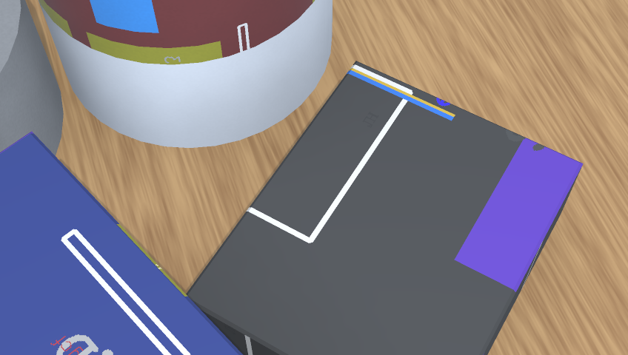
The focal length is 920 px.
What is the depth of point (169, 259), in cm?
26.0
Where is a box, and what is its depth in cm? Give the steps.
Location: (387, 231)
Edge pixels: (267, 183), (510, 309)
Size in pixels = √((510 - 267)² + (309 - 183)²) = 274 px
Actual size ≈ 6.9 cm
Depth = focal length · actual size / size in pixels = 920 · 6.9 / 274 = 23.2 cm
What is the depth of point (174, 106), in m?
0.26
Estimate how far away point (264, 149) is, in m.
0.28
